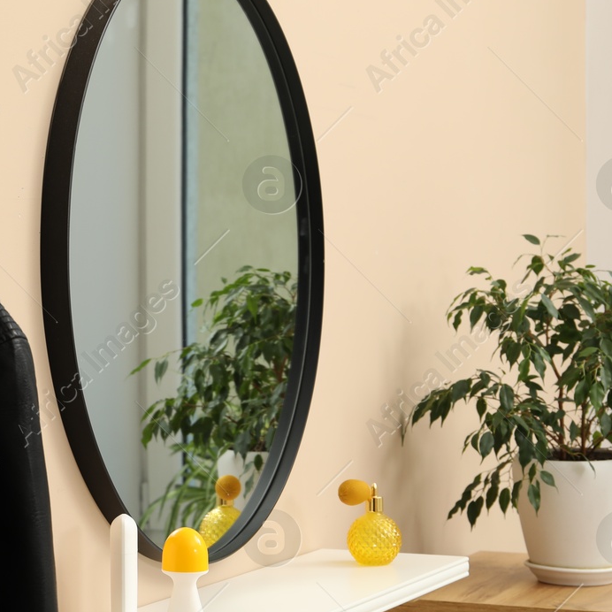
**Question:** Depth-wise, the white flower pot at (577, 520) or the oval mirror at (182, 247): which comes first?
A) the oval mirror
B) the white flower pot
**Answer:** A) the oval mirror

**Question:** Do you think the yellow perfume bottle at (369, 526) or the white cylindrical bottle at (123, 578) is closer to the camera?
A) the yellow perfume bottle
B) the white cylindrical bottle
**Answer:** B) the white cylindrical bottle

